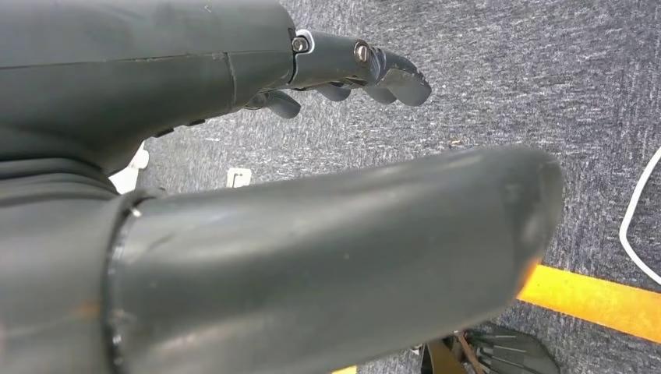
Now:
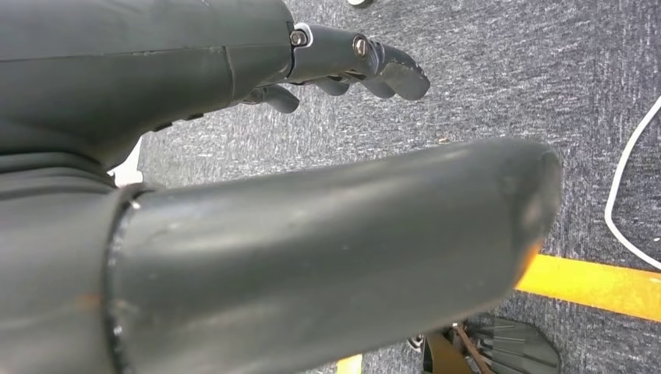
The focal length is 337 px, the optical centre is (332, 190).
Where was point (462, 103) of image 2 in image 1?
[479, 105]
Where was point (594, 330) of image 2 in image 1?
[598, 348]
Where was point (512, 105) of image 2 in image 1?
[531, 112]
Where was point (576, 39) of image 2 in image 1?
[605, 47]
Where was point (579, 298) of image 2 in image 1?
[585, 314]
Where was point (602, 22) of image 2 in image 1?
[635, 31]
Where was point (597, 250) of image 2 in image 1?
[608, 267]
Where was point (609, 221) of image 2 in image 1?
[623, 239]
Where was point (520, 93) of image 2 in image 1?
[540, 100]
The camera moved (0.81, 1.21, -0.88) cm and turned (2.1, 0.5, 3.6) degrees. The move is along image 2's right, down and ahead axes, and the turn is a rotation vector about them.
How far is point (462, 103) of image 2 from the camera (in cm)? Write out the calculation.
Same point in image 1: (479, 105)
Lens distortion: small
Corrected for the turn = (479, 105) rotated by (-2.1, -0.5, -3.6) degrees = (469, 109)
Disparity in x = 469 - 462 = 7 px, too small to triangulate
Depth ≈ 49.8 cm
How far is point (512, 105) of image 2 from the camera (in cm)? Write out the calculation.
Same point in image 1: (531, 112)
Lens distortion: small
Corrected for the turn = (531, 112) rotated by (-2.1, -0.5, -3.6) degrees = (521, 113)
Disparity in x = 521 - 512 = 9 px, too small to triangulate
Depth ≈ 45.9 cm
